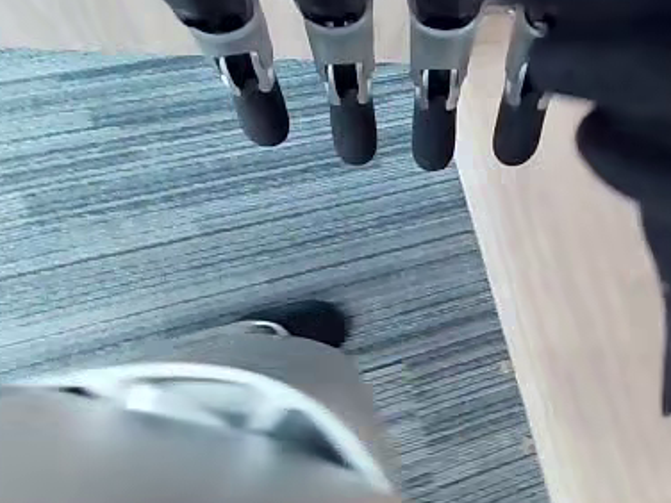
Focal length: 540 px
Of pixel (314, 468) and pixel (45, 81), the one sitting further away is pixel (45, 81).
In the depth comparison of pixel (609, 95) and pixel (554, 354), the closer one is pixel (609, 95).
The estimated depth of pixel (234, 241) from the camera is 58 centimeters.
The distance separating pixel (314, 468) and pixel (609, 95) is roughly 8 centimeters.
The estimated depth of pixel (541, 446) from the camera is 55 centimeters.
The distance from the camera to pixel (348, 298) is 58 centimeters.
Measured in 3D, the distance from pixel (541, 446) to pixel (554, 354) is 11 centimeters.
